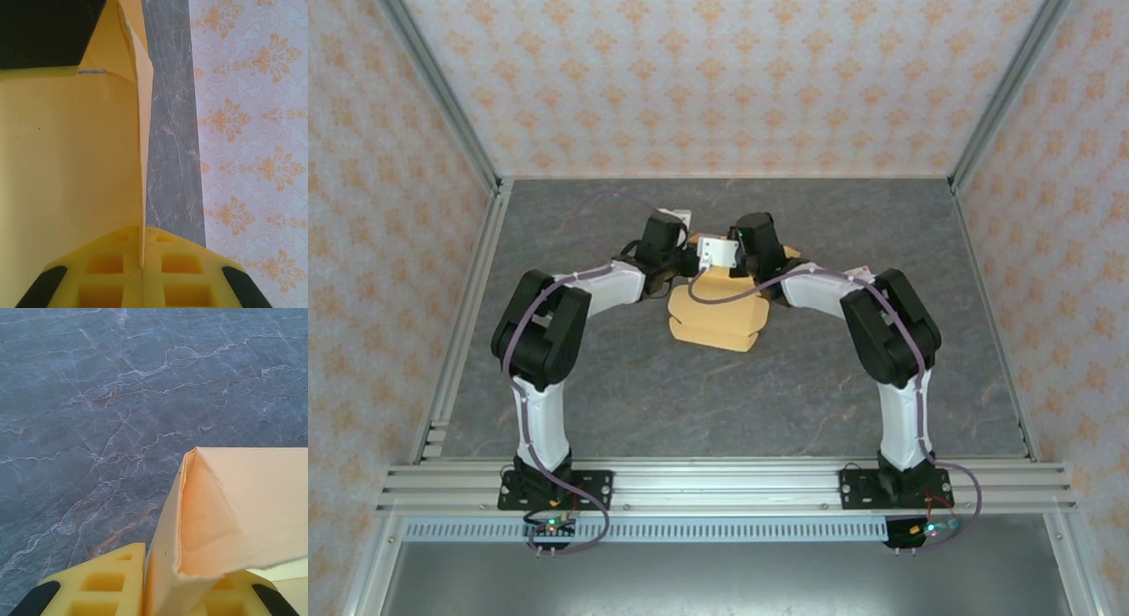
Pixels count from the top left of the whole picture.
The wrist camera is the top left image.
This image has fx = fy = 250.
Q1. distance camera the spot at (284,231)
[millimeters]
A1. 345

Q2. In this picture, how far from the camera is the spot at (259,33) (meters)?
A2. 0.323

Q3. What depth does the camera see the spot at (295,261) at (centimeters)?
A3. 34.3

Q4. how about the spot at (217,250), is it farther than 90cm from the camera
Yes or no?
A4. No.

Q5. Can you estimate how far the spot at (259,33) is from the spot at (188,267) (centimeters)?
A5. 33.7

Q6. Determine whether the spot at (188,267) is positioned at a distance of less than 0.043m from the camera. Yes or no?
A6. No.

